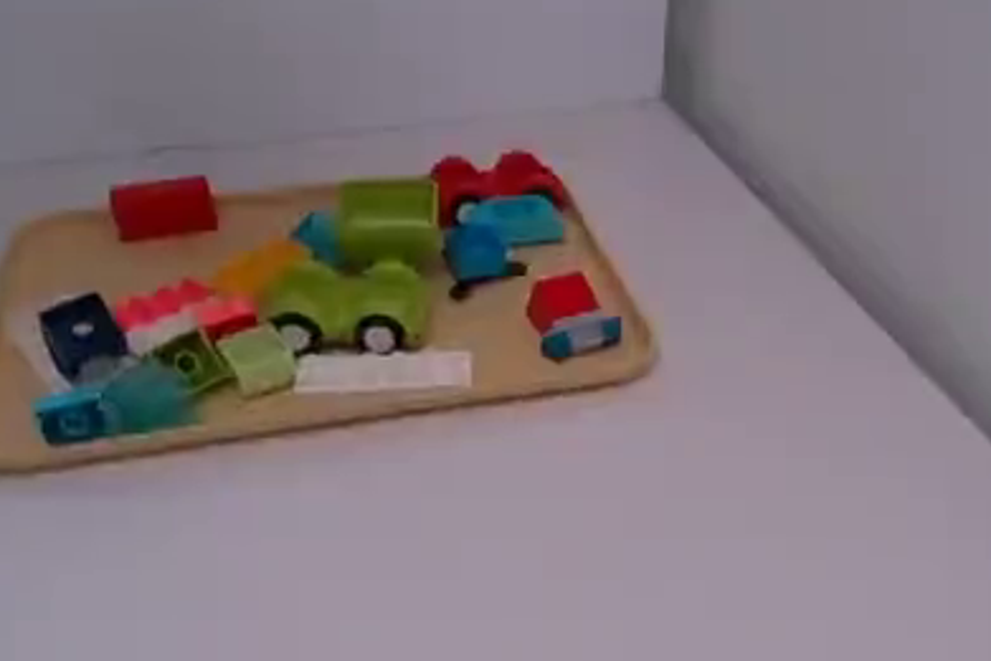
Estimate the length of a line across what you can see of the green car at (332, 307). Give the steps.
Actual span ≈ 9.4 cm
Opposite edges: (262, 310), (429, 305)
Span in pixels = √((429 - 262)² + (310 - 305)²) = 167 px
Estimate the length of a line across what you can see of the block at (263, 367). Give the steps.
Actual span ≈ 3.8 cm
Opposite edges: (245, 332), (276, 390)
Span in pixels = √((276 - 245)² + (390 - 332)²) = 66 px
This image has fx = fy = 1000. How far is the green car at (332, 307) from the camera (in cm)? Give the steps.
Distance = focal length × actual span / span in pixels = 1000 × 9.4 / 167 = 56.3 cm
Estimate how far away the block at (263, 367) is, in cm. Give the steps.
Distance = focal length × actual span / span in pixels = 1000 × 3.8 / 66 = 57.6 cm
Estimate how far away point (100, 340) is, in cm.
51.2
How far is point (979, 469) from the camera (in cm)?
52.5
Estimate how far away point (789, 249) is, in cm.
69.9
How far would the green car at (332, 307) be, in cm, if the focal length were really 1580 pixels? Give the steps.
Distance = focal length × actual span / span in pixels = 1580 × 9.4 / 167 = 88.9 cm
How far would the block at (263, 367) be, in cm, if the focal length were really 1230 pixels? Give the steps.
Distance = focal length × actual span / span in pixels = 1230 × 3.8 / 66 = 70.8 cm
